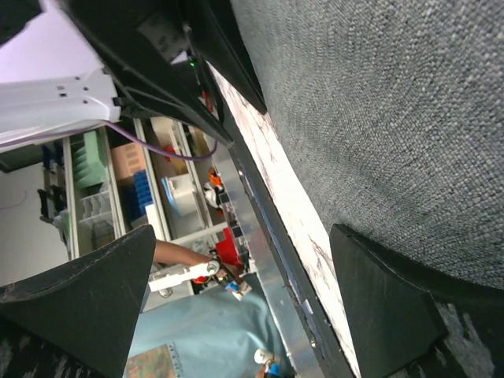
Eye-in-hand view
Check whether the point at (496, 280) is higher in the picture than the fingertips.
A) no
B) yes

A) no

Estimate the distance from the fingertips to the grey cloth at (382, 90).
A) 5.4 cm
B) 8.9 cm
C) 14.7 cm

B) 8.9 cm

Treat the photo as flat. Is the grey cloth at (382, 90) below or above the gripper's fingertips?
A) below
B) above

B) above

